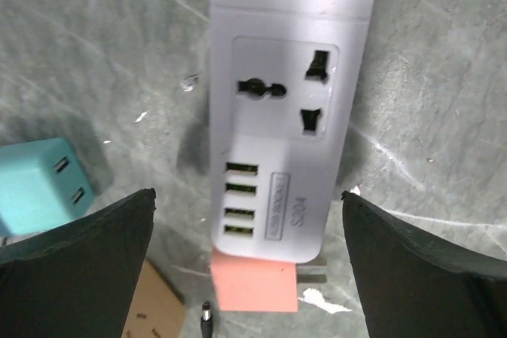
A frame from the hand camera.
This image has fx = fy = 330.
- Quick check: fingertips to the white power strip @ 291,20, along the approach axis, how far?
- 14 mm
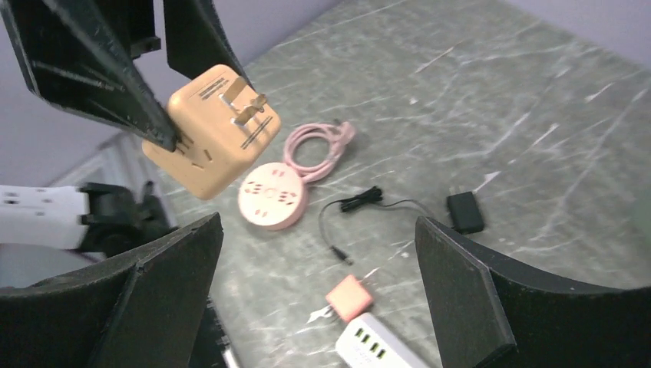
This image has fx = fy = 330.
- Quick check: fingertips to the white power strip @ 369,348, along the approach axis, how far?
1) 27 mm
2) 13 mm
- 2)
